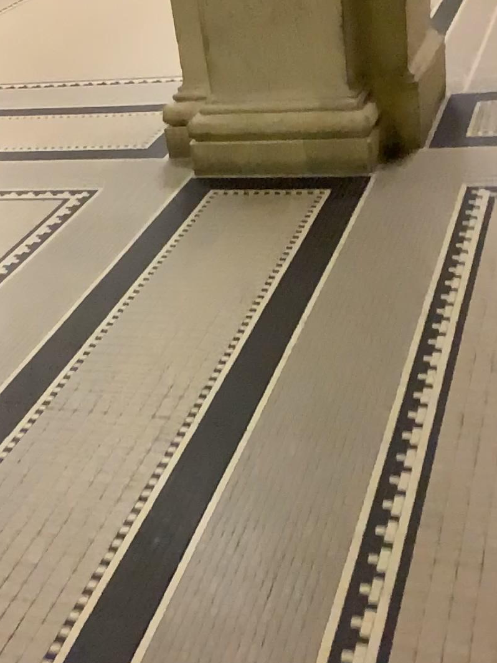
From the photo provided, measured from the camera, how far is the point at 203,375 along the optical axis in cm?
253

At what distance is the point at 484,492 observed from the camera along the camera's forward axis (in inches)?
79.5

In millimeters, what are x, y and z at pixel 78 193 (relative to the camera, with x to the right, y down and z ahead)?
(-659, -533, 3802)

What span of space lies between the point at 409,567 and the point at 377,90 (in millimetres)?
2234

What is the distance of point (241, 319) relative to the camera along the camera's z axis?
109 inches

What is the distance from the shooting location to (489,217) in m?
3.15

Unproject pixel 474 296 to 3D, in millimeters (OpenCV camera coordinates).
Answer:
(615, -96, 2707)

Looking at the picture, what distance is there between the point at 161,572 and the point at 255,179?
2.04 m

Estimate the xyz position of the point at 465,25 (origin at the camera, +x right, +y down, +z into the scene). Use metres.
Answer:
(1.09, -1.54, 5.02)

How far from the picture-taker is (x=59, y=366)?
266 cm

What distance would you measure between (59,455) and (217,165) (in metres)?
1.73

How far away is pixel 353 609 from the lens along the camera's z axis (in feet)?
5.86

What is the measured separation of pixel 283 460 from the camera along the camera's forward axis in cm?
219

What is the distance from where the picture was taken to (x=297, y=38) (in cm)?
350

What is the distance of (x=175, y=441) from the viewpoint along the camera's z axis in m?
2.30
